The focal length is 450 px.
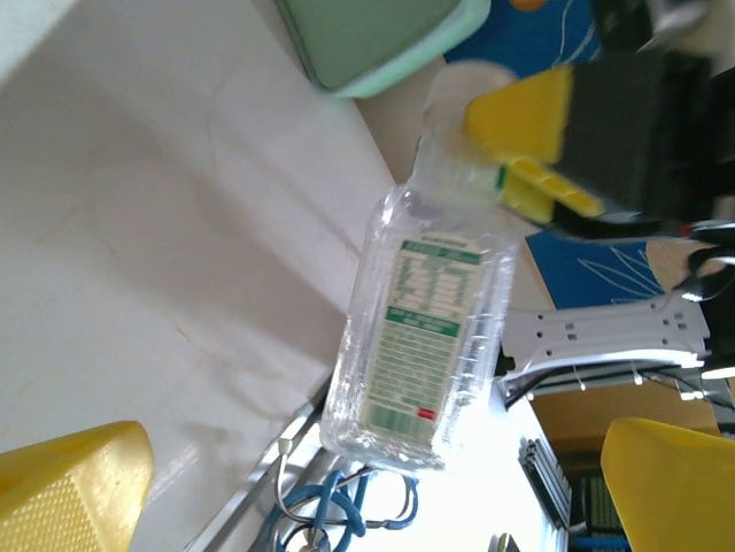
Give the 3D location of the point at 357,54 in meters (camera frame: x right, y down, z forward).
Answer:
(-0.012, -0.261, 0.532)

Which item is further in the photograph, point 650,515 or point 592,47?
point 592,47

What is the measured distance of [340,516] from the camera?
39.1cm

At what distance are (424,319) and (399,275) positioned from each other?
0.019 meters

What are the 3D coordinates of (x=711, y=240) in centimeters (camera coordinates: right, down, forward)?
(14.8, -1.5, 19.3)

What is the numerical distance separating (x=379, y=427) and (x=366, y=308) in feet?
0.142

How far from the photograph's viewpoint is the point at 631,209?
15.9cm

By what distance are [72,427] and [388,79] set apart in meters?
0.503

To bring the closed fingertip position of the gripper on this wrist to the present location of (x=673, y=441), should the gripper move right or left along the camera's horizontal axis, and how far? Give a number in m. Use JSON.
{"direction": "right", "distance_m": 0.052}

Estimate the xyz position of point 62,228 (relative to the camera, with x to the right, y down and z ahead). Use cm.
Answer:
(-19.9, -3.1, 29.1)

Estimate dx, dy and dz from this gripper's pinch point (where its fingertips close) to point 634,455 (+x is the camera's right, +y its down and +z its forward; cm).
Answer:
(4.8, -0.1, -1.0)

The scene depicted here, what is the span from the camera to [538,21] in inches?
22.42

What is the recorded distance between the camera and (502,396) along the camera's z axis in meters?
0.763

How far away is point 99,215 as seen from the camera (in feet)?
1.024

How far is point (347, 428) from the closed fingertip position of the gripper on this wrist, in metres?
0.076

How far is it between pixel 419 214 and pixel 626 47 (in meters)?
0.135

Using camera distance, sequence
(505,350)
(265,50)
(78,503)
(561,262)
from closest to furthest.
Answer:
(78,503) < (505,350) < (265,50) < (561,262)

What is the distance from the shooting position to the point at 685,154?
6.40 inches

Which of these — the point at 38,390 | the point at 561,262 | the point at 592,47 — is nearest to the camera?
the point at 38,390

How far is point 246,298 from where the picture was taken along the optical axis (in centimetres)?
39.5

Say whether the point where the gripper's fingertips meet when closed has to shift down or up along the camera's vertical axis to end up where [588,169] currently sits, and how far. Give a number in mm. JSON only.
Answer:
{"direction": "up", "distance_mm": 72}

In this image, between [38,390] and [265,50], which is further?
[265,50]

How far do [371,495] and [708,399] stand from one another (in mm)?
529

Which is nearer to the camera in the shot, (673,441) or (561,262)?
(673,441)

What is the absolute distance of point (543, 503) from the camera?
778 mm

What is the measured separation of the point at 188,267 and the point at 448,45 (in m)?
0.404

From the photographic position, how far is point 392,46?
0.509 metres
